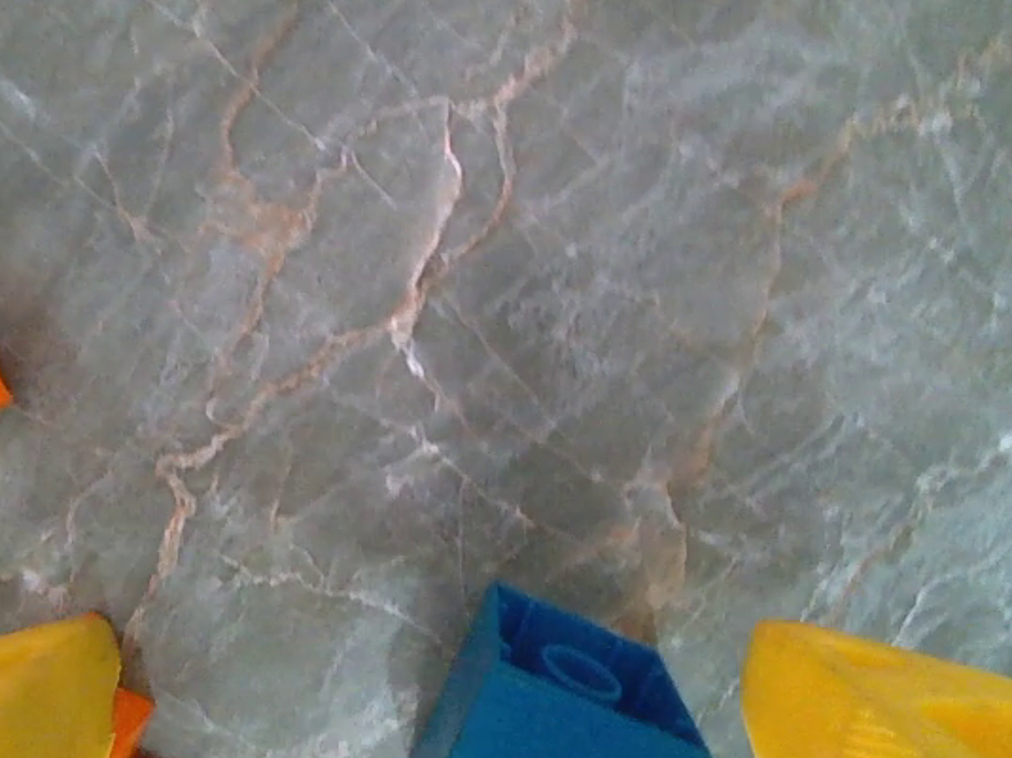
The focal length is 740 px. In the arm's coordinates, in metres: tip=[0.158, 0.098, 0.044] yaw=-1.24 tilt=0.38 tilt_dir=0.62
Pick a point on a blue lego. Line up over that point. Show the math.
Blue lego: pixel (562, 736)
Where the gripper would land: (454, 565)
Offset right in the picture ≈ 0.016 m
Offset up in the picture ≈ -0.012 m
Picture right, in the arm's axes = (cos(yaw), sin(yaw)) = (cos(-1.24), sin(-1.24)) = (0.325, -0.946)
Picture up, in the arm's axes = (-sin(yaw), cos(yaw)) = (0.946, 0.325)
Move = offset right × picture right + offset up × picture up = 0.016 × (0.325, -0.946) + (-0.012) × (0.946, 0.325) = (-0.006, -0.019) m
Goal = tip + move = (0.158, 0.098) + (-0.006, -0.019) = (0.152, 0.079) m
Distance to move = √((-0.006)² + (-0.019)²) = 0.01992 m
Already lined up (within 0.02 m)? 0.01992 < 0.02, so yes
